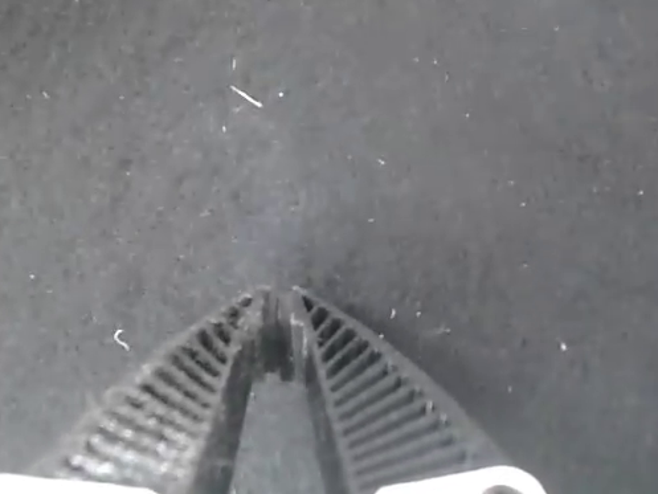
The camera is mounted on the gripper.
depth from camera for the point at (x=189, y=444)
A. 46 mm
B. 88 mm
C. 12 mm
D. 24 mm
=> B
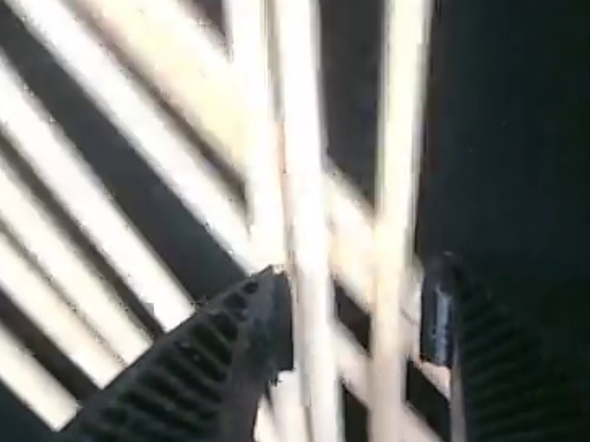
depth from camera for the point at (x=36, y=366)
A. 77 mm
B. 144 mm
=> B
